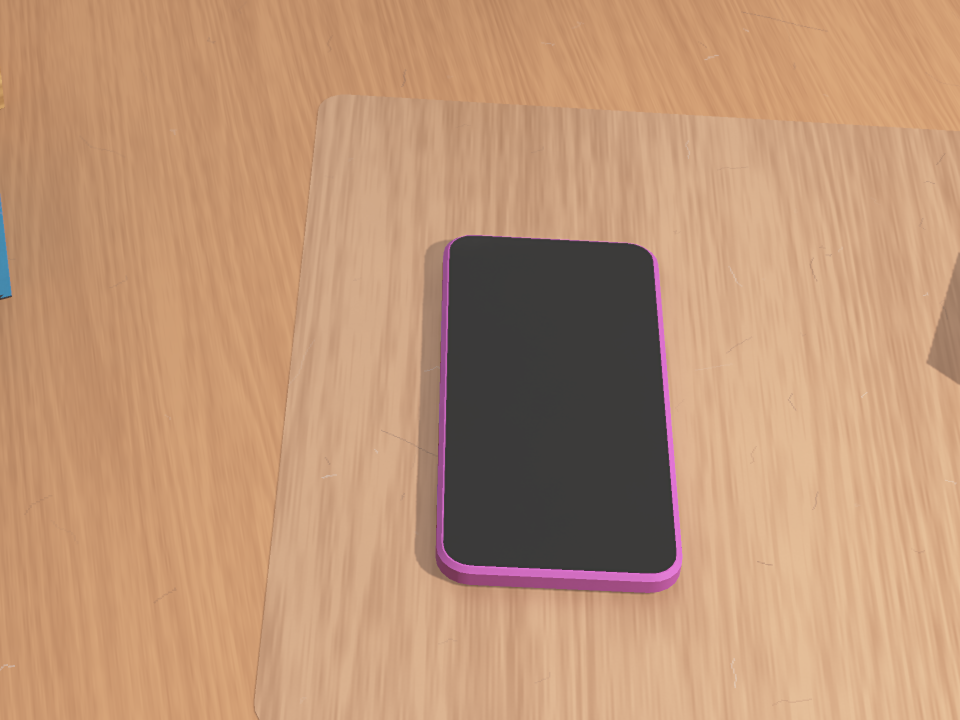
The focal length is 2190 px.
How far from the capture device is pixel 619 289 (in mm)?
746

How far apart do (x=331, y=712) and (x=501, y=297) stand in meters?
0.18

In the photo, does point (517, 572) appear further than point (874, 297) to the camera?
No

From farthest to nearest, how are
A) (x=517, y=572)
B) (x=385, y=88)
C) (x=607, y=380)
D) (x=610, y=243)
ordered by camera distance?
1. (x=385, y=88)
2. (x=610, y=243)
3. (x=607, y=380)
4. (x=517, y=572)

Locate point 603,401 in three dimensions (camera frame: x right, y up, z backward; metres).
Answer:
(0.040, -0.013, -0.707)

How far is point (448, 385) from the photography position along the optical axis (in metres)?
0.71

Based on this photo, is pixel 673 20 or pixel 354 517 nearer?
pixel 354 517

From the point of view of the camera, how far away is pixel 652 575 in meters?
0.66

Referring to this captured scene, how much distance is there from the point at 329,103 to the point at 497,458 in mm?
198

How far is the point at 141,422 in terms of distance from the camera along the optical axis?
0.70 meters

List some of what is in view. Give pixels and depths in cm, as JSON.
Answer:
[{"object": "phone", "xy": [555, 418], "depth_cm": 70.0}]

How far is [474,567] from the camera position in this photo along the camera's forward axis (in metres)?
0.65

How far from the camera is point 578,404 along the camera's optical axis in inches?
27.76

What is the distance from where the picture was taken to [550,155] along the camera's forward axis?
0.81 m

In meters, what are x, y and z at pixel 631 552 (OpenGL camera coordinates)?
(0.046, -0.058, -0.661)

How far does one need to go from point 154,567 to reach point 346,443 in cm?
7.7

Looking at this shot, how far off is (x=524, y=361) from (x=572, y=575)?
9.1cm

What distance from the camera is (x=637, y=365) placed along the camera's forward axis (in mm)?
720
